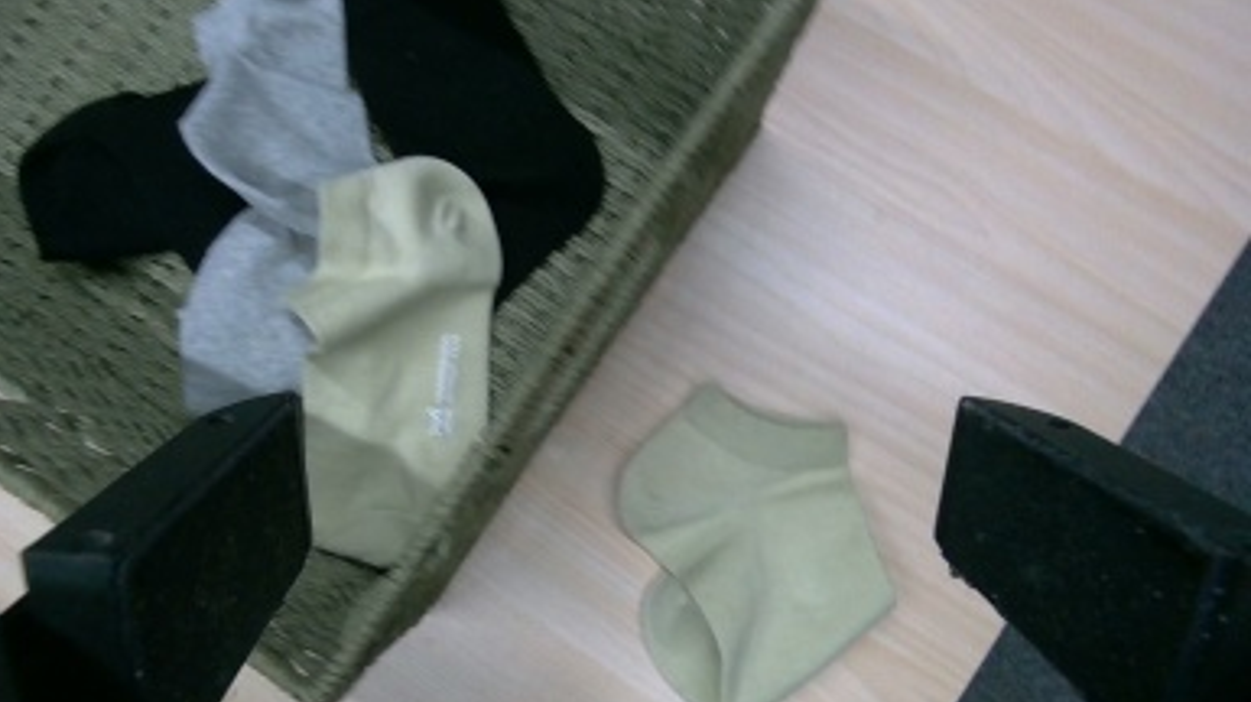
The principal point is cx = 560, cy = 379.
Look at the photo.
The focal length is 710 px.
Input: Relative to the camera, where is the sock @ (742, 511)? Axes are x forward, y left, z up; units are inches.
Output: (11.3, -2.9, -2.1)
